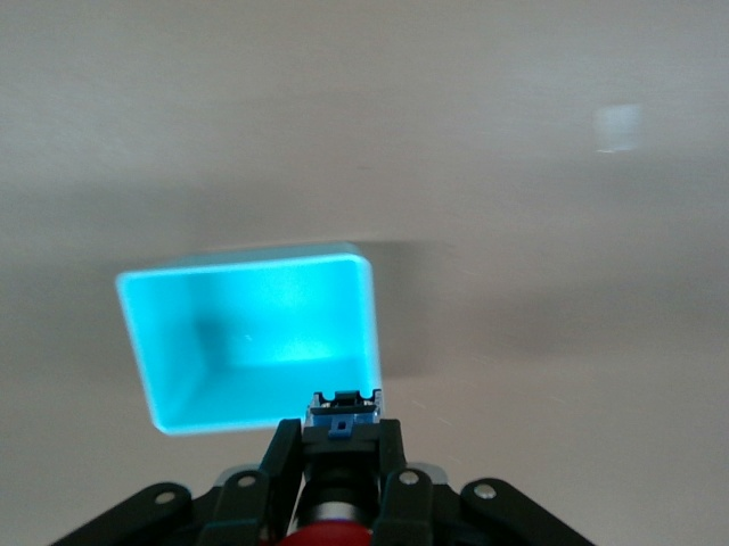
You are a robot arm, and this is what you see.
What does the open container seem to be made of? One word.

Plastic

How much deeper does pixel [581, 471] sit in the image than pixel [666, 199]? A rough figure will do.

7 cm

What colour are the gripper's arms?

The gripper's arms are black.

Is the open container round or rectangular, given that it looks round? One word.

Rectangular

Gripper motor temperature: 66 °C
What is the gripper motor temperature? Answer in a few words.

66 °C

